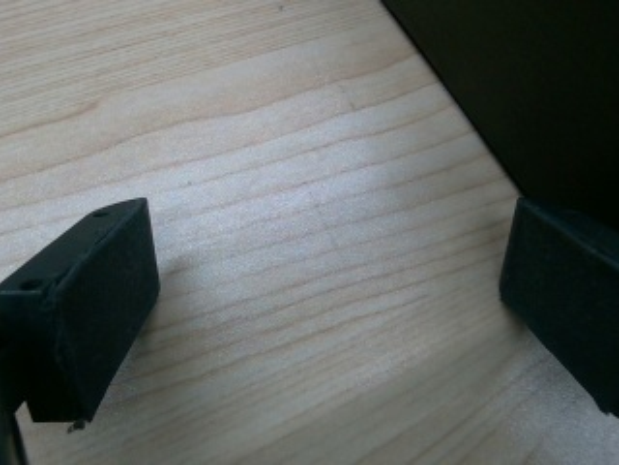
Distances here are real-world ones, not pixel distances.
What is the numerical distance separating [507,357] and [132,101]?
0.391ft

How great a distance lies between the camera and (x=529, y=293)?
8.3 cm

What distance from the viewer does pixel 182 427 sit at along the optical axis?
3.41 inches

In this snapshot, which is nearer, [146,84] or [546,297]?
[546,297]

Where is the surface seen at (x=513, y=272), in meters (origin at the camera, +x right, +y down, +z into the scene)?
(0.042, 0.008, 0.088)

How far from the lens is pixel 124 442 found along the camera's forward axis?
8.5 centimetres

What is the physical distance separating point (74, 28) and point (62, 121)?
3.7 cm

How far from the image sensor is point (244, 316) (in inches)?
3.80

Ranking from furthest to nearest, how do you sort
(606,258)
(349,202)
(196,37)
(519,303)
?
(196,37) > (349,202) > (519,303) > (606,258)

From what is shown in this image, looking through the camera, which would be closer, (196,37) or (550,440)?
(550,440)

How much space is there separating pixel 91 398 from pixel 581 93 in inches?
4.08

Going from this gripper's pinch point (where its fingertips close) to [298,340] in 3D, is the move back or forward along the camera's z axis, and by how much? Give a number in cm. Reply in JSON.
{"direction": "back", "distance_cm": 1.7}

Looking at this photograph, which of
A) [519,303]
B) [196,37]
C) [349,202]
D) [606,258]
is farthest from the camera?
[196,37]

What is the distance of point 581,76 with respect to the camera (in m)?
0.081

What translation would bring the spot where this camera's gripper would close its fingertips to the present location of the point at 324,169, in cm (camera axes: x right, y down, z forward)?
(-0.4, -1.9, 0.1)

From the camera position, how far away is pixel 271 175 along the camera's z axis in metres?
0.112

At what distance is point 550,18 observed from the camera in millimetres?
83

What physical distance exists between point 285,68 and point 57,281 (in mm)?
93

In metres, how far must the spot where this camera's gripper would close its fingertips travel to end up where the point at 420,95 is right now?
0.051

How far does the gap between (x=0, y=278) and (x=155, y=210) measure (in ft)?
0.128

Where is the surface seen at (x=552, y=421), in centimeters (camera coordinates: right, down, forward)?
(5.2, 4.0, 8.9)

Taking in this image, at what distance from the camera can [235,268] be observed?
0.101 metres

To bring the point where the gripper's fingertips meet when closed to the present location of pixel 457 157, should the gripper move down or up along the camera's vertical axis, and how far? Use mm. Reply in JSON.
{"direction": "up", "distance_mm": 23}

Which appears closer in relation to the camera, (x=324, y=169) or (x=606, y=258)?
(x=606, y=258)

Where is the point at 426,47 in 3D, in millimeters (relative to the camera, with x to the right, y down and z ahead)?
(35, -55, 126)

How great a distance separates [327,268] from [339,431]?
3.6 centimetres

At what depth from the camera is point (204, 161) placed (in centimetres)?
11.3
